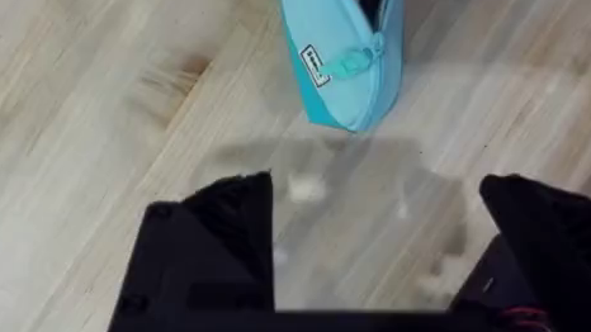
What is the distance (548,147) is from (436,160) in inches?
3.69

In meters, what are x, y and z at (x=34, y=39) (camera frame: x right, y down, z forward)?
(-0.238, -0.115, 0.407)

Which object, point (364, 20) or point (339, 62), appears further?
point (339, 62)

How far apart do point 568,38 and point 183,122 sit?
0.341 meters

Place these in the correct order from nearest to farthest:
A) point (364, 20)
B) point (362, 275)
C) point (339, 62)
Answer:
point (364, 20)
point (339, 62)
point (362, 275)

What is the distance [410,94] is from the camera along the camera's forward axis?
0.404 m

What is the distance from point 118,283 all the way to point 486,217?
323 mm

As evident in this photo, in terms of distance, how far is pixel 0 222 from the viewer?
1.328 ft

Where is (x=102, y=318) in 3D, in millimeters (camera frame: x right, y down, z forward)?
(-170, 134, 402)

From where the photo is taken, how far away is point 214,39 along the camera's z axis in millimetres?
406

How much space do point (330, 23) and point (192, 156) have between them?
0.548 feet

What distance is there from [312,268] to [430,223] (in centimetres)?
10.8

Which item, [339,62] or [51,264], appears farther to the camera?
[51,264]

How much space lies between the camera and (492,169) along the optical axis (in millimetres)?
403

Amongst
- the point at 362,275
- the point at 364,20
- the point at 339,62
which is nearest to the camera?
the point at 364,20

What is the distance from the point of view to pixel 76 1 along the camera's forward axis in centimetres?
40.8

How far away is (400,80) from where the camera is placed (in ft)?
1.251

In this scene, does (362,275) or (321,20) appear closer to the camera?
(321,20)

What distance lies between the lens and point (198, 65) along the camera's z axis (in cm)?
40.6

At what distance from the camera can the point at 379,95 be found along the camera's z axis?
1.147 feet

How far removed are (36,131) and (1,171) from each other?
48 millimetres

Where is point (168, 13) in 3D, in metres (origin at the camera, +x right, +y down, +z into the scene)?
(-0.115, -0.138, 0.407)

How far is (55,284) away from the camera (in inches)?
15.87
